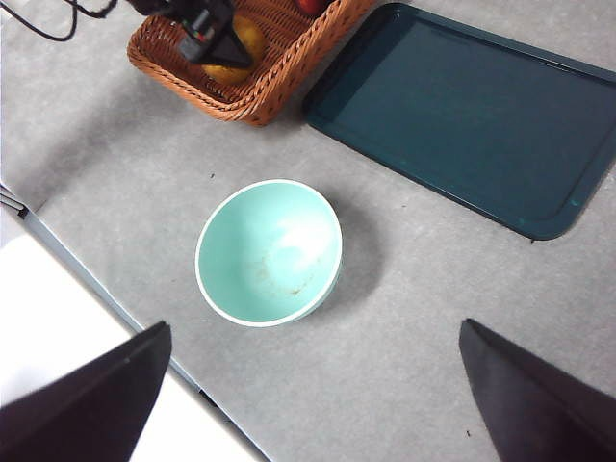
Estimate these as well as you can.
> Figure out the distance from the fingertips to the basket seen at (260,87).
Around 31.3 cm
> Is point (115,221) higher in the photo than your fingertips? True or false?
True
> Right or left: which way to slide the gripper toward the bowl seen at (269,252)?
Left
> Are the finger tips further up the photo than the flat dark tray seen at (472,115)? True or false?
False
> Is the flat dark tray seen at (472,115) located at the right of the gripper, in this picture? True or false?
True
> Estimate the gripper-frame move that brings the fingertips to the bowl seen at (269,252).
4.2 cm to the left, 8.9 cm down and 25.4 cm forward
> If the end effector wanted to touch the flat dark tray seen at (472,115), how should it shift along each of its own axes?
13.9 cm to the right, 2.6 cm up and 29.5 cm forward
